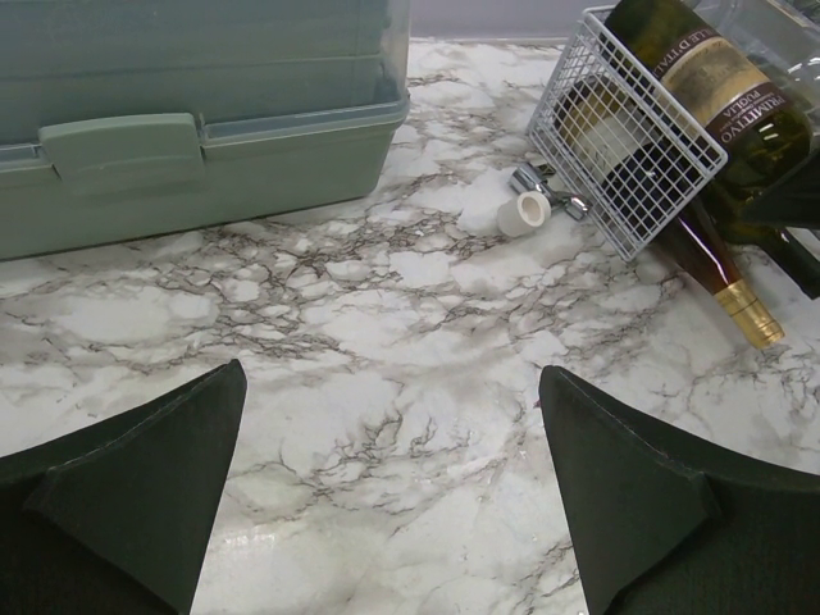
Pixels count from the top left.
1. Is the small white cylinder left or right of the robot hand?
Right
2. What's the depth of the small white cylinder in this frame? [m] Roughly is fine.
0.48 meters
